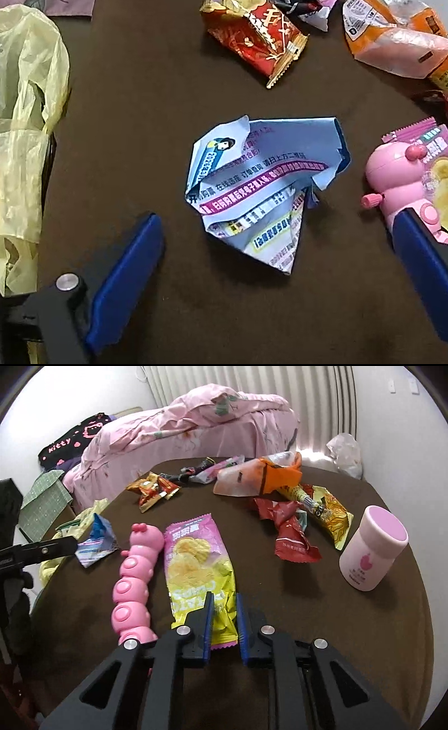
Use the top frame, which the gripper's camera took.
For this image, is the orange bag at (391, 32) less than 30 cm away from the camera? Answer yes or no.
yes

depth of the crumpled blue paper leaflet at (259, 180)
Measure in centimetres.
13.7

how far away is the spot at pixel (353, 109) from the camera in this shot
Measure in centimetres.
21.9

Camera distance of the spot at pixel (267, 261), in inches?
5.0

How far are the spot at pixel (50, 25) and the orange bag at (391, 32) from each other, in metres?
0.262

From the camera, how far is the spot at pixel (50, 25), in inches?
6.3

